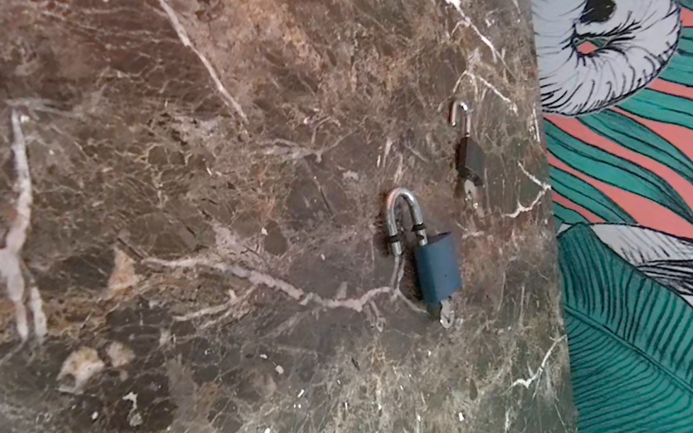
estimated depth of the spot at pixel (161, 196)	0.190 metres.
distance the spot at pixel (183, 33) to the spot at pixel (670, 285)	0.654 metres.
lens-to-spot at pixel (402, 312) distance	0.331 metres.
camera depth of the spot at pixel (565, 349)	0.623 metres.
spatial distance the spot at pixel (402, 312) to the spot at pixel (670, 357)	0.488 metres.
